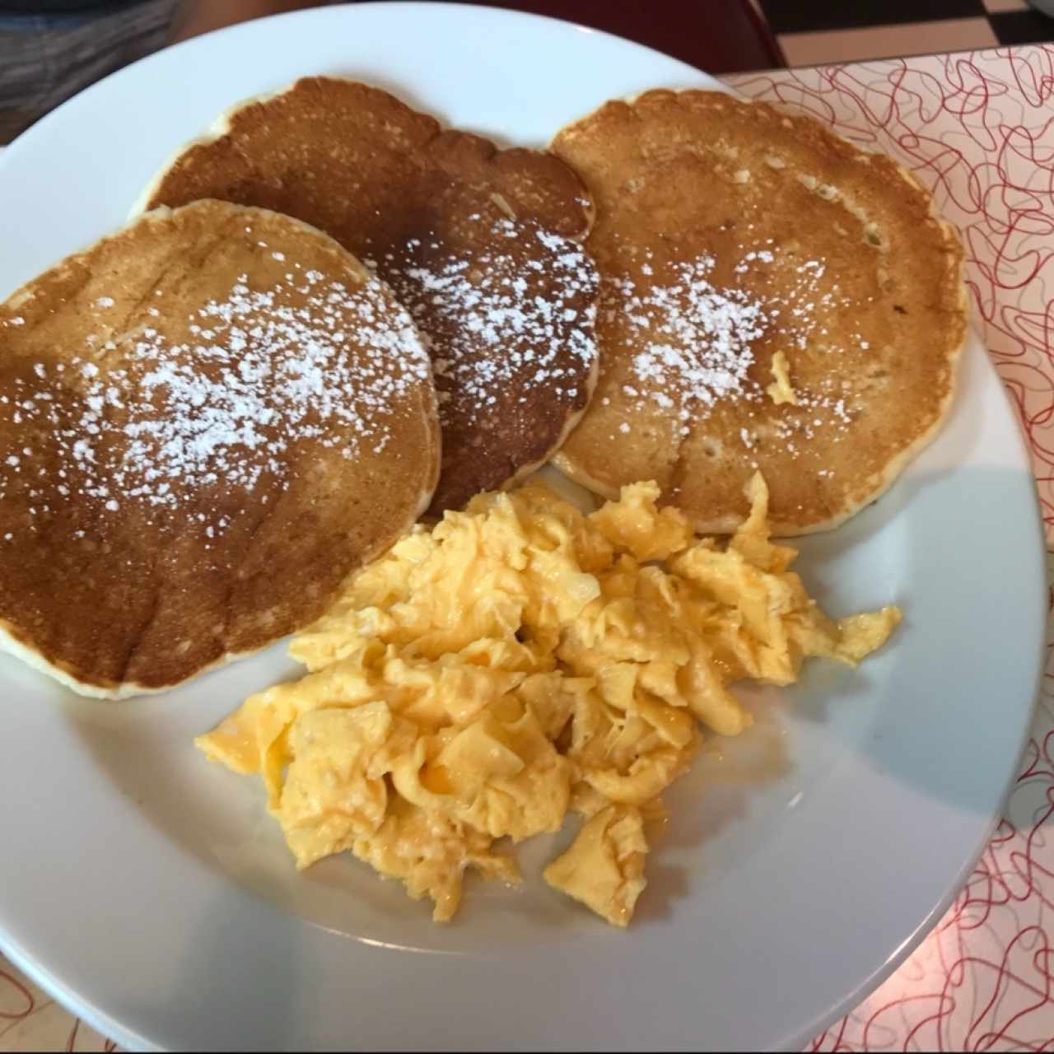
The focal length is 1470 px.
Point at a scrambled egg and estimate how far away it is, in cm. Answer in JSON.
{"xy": [528, 692], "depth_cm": 33.2}
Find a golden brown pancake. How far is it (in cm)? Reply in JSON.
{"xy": [432, 254], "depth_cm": 37.9}
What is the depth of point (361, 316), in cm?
35.9
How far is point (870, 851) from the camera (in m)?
0.330
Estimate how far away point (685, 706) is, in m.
0.340
